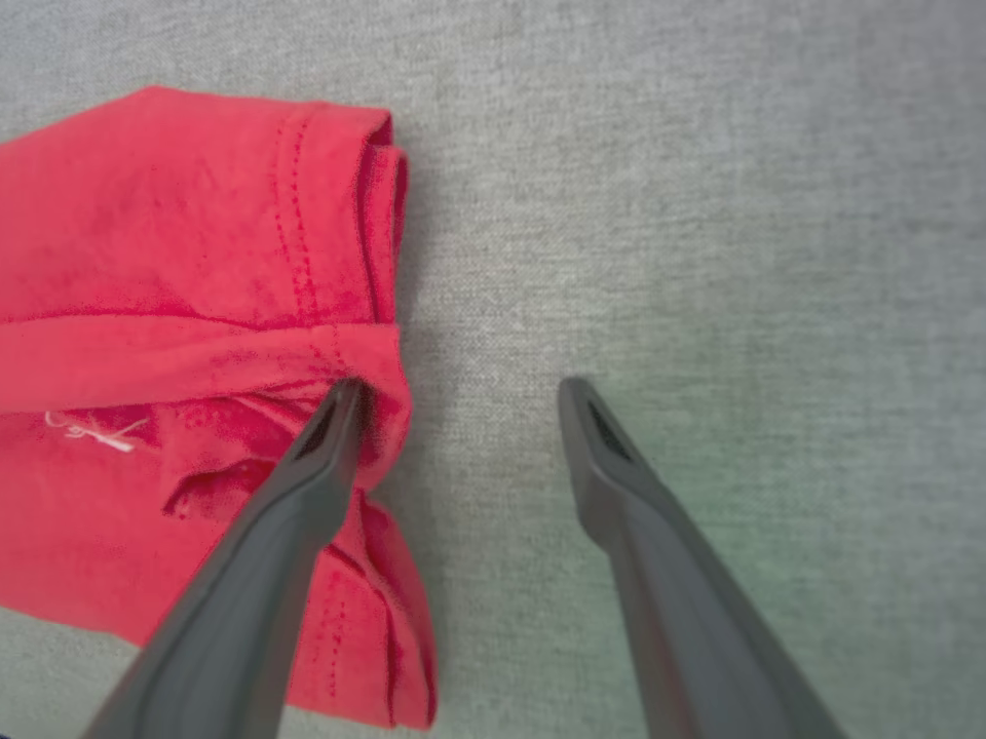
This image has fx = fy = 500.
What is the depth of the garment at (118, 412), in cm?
12.8
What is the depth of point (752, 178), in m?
0.096
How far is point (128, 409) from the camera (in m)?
0.126
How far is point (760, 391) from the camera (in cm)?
9.5
